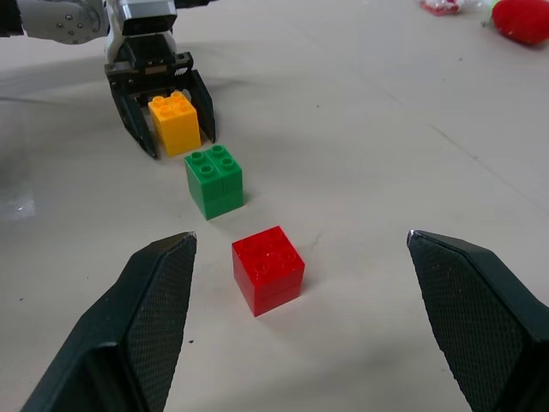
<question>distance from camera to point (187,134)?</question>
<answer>274 millimeters.</answer>
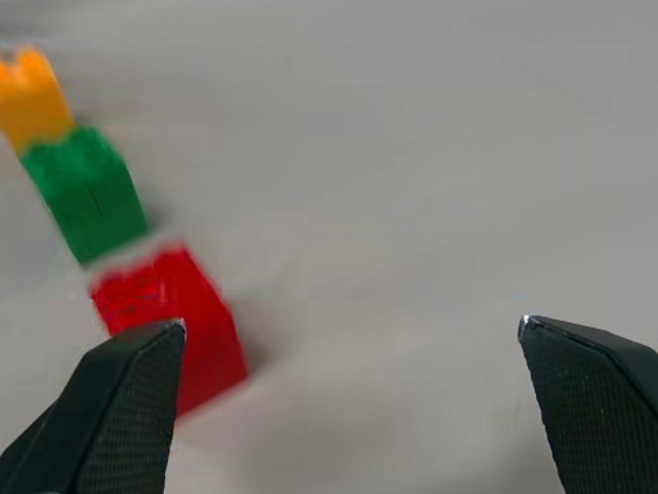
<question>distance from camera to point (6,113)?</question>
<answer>217 millimeters.</answer>
